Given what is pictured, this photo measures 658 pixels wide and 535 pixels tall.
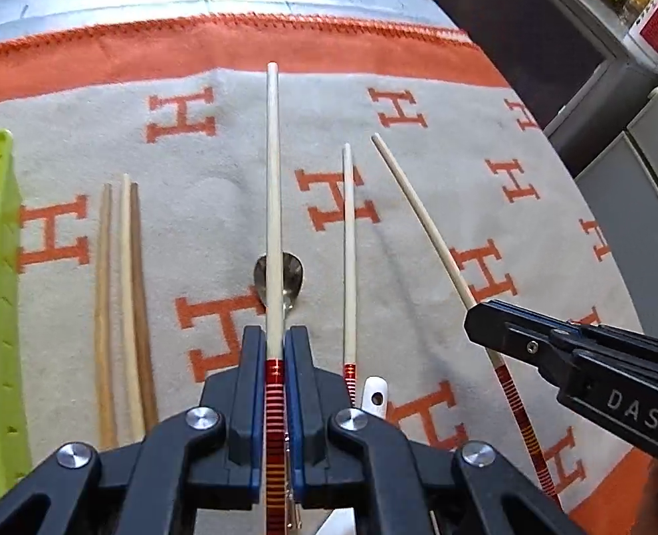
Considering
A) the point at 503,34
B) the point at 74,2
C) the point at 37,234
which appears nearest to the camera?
the point at 37,234

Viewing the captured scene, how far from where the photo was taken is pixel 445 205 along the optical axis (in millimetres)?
281

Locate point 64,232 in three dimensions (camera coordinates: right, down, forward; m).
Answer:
(-0.142, -0.017, 0.187)

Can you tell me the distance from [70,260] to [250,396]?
153 millimetres

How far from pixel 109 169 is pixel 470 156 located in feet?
0.90

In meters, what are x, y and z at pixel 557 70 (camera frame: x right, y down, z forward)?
(0.437, -0.344, 0.606)

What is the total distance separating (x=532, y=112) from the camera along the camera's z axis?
0.69 metres

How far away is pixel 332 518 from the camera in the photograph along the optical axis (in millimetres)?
161

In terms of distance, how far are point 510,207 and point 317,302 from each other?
7.42 inches

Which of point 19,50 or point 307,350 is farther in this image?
point 19,50

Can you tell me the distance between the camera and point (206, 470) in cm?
7.0

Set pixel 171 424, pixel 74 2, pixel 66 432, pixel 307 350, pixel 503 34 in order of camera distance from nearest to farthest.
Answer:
1. pixel 171 424
2. pixel 307 350
3. pixel 66 432
4. pixel 74 2
5. pixel 503 34

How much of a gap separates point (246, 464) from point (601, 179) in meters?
0.74

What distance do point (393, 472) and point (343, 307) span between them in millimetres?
155

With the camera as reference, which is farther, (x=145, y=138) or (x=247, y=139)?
(x=247, y=139)

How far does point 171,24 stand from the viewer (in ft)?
0.92

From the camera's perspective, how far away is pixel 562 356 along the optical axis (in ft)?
0.42

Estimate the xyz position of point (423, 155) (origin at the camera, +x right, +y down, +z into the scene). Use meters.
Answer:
(0.073, -0.084, 0.298)

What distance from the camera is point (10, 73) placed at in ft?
0.70

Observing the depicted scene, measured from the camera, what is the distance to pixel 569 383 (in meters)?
0.12

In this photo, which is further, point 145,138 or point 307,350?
point 145,138

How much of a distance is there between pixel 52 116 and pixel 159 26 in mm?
128

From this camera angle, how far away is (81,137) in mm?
214
